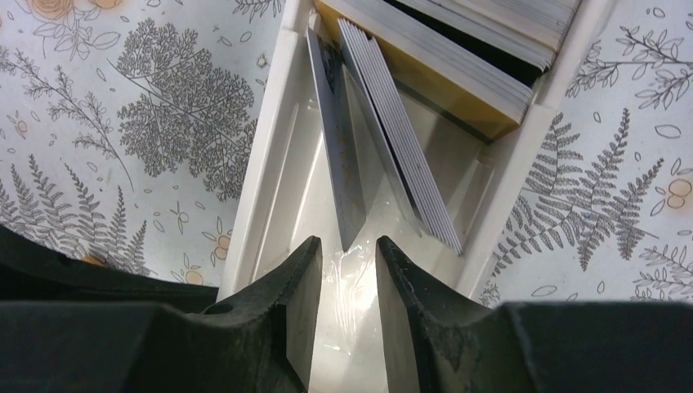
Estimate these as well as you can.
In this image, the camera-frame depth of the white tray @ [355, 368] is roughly twenty-one centimetres.
